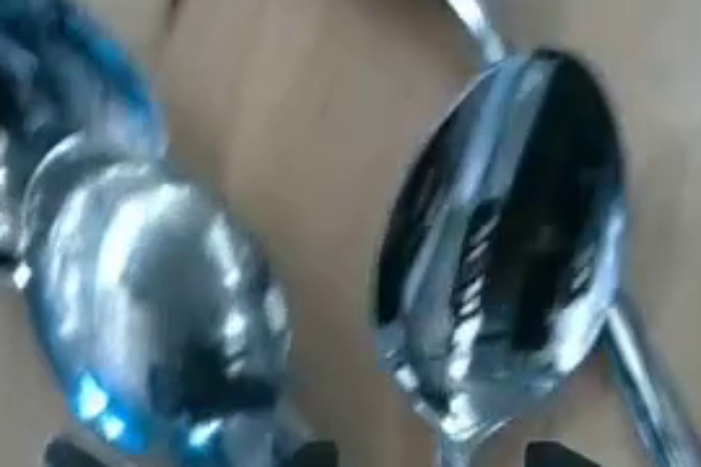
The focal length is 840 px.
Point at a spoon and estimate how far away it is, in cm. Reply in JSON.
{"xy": [497, 276], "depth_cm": 12.5}
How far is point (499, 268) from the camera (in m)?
0.125
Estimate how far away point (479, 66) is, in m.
0.155
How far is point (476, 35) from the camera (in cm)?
15.0
